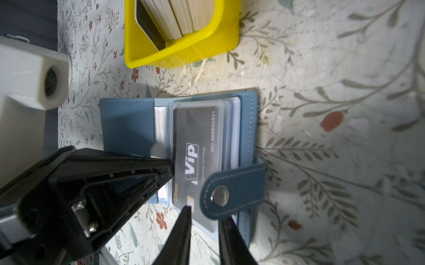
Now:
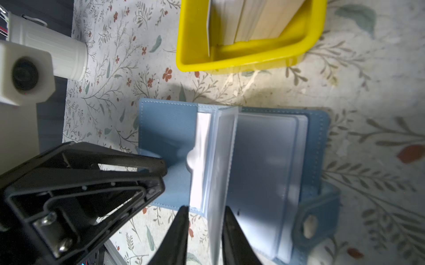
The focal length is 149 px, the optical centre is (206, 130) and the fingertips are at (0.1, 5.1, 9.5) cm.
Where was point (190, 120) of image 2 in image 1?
[149, 114]
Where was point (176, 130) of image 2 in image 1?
[137, 126]
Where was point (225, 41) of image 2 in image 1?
[173, 35]
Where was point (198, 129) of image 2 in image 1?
[156, 122]
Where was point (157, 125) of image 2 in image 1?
[119, 123]
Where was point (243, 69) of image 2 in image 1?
[193, 60]
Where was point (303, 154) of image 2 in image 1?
[239, 135]
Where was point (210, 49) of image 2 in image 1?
[159, 44]
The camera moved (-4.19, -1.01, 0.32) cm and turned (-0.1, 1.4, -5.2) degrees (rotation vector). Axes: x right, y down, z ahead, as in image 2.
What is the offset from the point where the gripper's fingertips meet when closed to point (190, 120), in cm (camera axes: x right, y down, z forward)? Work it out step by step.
Match in image 1: (149, 114)
Lens distortion: small
Without the rotation = (149, 114) rotated by (0.1, -1.4, 5.2) degrees = (146, 108)
Parallax in x = 146 - 190 = -44 px
Pixels from centre = 146 - 206 = -60 px
Depth = (focal length * move right - pixels from centre * move ahead) / parallax = (149 * (-4.19) - (-60) * 0.32) / (-44) = (-624.31 - (-19.2)) / (-44) = -605.11 / (-44) = 13.8 cm
Right of the camera = (x - centre x) * depth / focal length = (190 - 206) * 13.8 / 149 = -1.5 cm
Down from the camera = (y - centre y) * depth / focal length = (120 - 130) * 13.8 / 149 = -0.9 cm
Offset = (right, down, depth) - fingertips = (-1.5, -0.9, 13.8) - (0.1, 5.1, 9.5) = (-1.6, -6.0, 4.3) cm
Between the fingers? no
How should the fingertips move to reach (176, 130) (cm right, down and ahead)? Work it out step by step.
Match in image 1: (137, 126)
Lens distortion: small
Without the rotation = (137, 126) rotated by (0.1, -1.4, 5.2) degrees = (133, 119)
Parallax in x = 133 - 176 = -43 px
Pixels from centre = 133 - 206 = -73 px
Depth = (focal length * move right - pixels from centre * move ahead) / parallax = (149 * (-4.19) - (-73) * 0.32) / (-43) = (-624.31 - (-23.36)) / (-43) = -600.95 / (-43) = 14.0 cm
Right of the camera = (x - centre x) * depth / focal length = (176 - 206) * 14.0 / 149 = -2.8 cm
Down from the camera = (y - centre y) * depth / focal length = (130 - 130) * 14.0 / 149 = 0.0 cm
Offset = (right, down, depth) - fingertips = (-2.8, 0.0, 14.0) - (0.1, 5.1, 9.5) = (-2.9, -5.1, 4.5) cm
Between the fingers? no
